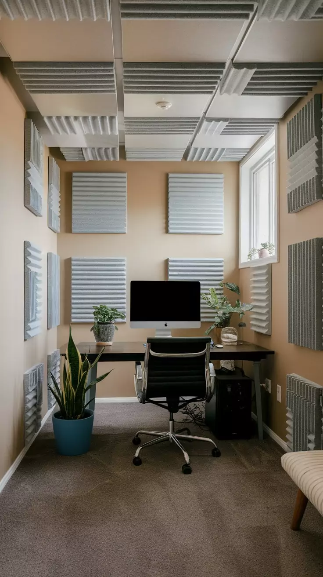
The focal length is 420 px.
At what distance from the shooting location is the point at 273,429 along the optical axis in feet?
12.0

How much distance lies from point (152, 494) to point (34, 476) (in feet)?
2.83

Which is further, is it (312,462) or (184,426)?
(184,426)

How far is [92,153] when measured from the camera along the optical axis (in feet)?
14.5

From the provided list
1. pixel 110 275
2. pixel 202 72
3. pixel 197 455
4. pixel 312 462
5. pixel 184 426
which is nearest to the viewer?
pixel 312 462

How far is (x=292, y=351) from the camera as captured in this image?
3.26 m

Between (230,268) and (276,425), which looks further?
(230,268)

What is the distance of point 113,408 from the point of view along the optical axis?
179 inches

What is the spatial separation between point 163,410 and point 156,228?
2.03m

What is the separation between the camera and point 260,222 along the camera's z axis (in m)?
4.59

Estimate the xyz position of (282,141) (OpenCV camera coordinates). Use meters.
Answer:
(1.02, -1.24, 3.52)

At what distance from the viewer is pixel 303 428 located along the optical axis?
113 inches

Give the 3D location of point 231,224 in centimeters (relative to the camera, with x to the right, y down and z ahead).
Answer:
(81, -74, 488)

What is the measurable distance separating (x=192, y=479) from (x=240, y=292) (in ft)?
7.98

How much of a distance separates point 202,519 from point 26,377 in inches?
67.2

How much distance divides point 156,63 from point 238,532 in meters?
2.78

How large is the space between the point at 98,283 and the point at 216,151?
193 cm

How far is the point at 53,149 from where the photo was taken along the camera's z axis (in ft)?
15.2

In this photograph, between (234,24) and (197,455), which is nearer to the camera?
(234,24)

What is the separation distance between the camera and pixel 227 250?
16.0 ft

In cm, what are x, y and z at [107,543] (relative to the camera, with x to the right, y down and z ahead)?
(-28, 130, 214)

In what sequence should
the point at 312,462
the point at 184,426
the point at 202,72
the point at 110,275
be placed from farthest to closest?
the point at 110,275, the point at 184,426, the point at 202,72, the point at 312,462

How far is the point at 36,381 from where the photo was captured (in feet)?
11.7
